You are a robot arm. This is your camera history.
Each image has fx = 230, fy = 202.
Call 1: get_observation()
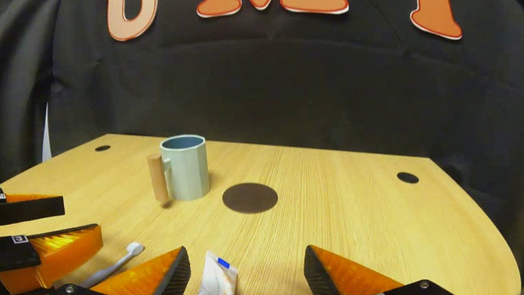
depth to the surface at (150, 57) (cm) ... 53.4
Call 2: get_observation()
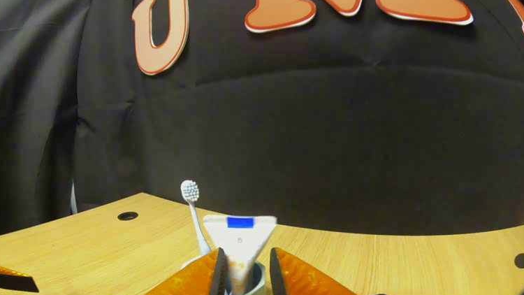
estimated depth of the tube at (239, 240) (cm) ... 14.8
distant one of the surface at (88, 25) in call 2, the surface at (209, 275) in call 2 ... surface at (88, 25) in call 2
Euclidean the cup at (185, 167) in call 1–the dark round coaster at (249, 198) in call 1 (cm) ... 11.8
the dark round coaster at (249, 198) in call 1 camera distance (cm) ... 35.2
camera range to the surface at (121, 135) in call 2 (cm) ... 57.8
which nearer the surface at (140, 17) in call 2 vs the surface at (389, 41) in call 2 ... surface at (389, 41) in call 2
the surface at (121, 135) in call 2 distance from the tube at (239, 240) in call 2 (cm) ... 60.5
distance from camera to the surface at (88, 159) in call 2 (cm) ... 59.9
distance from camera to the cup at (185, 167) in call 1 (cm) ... 31.5
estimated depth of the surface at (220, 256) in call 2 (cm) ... 12.9
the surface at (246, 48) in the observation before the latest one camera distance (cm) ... 47.0
